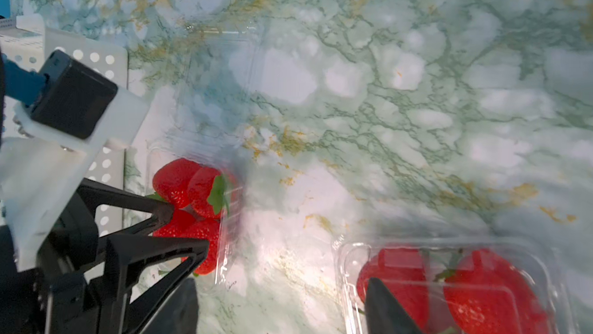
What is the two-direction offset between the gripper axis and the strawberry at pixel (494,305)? right: 10.1 cm, down: 4.2 cm
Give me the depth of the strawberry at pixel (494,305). 13.7 cm
